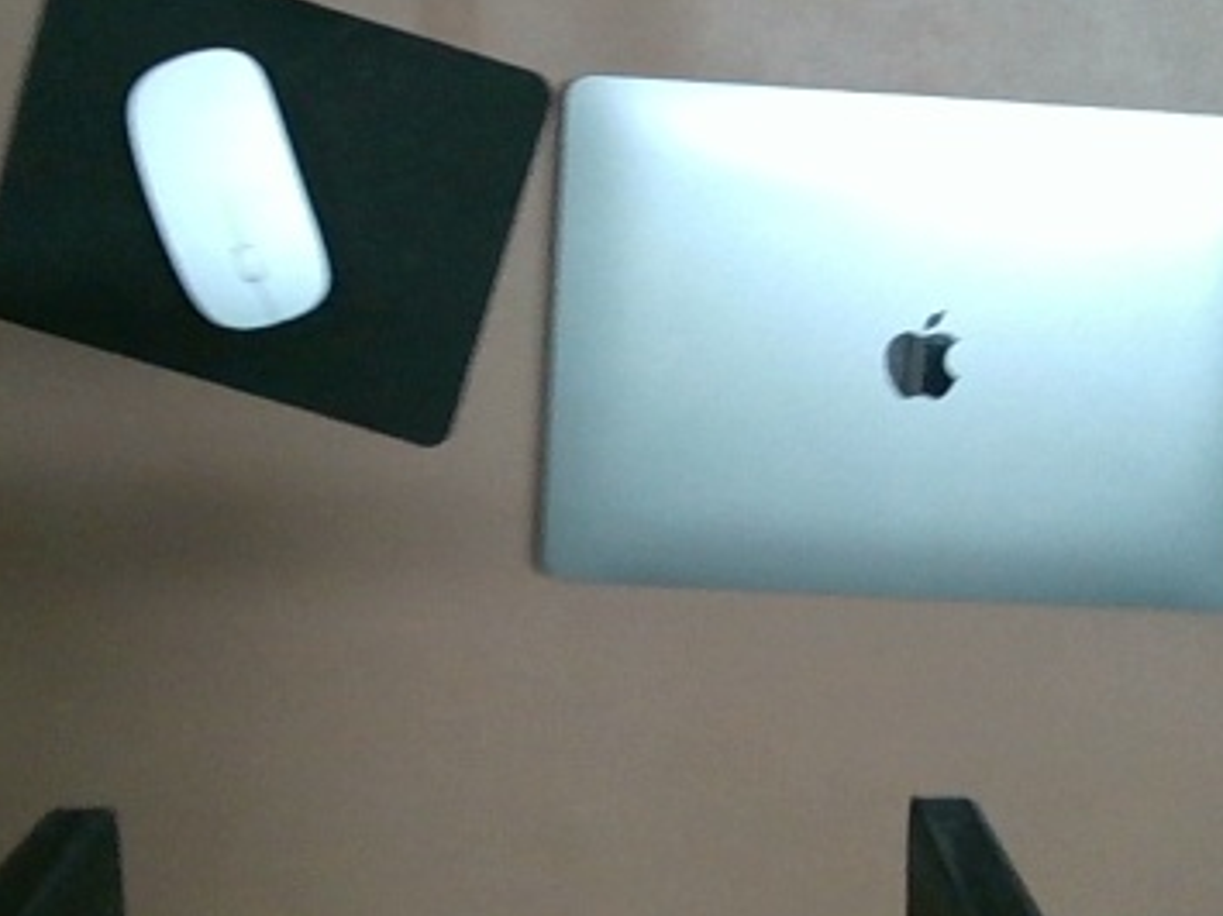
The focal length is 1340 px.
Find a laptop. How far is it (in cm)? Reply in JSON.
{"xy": [890, 346], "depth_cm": 55.6}
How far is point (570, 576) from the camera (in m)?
0.567
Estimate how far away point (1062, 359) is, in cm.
55.8
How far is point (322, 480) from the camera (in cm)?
56.3
